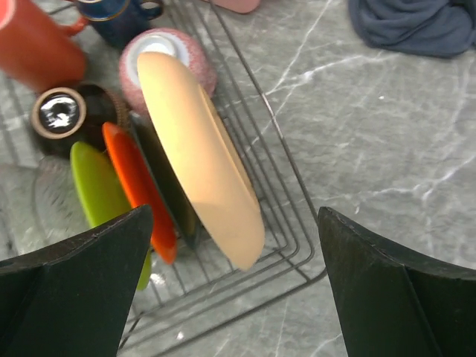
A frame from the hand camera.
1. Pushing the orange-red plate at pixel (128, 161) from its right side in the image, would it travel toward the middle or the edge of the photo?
the edge
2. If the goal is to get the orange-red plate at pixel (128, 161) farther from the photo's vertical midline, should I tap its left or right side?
right
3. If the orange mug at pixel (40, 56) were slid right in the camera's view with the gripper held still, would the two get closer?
yes
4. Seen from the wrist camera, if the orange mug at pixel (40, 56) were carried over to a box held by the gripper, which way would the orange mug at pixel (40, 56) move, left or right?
right
